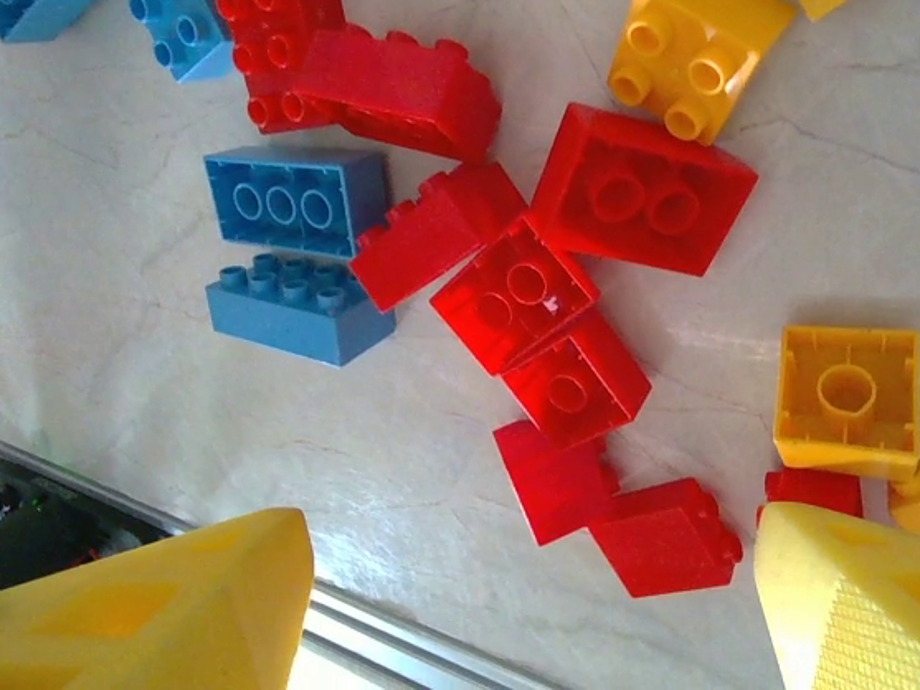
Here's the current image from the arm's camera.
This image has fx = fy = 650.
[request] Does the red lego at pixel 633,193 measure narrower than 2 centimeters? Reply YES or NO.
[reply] NO
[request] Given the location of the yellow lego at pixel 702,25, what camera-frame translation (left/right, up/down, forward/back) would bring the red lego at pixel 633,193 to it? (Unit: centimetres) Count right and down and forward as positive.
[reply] (1.1, -3.3, -2.3)
